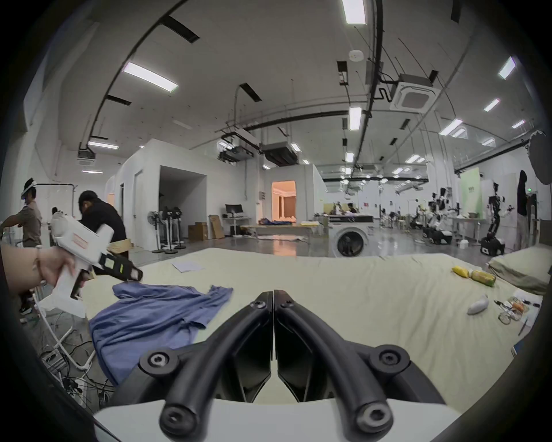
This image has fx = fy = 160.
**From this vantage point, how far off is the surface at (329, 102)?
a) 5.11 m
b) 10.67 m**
a

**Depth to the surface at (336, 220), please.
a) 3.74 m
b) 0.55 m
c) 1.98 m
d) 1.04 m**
c

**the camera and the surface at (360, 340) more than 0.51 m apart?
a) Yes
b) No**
b

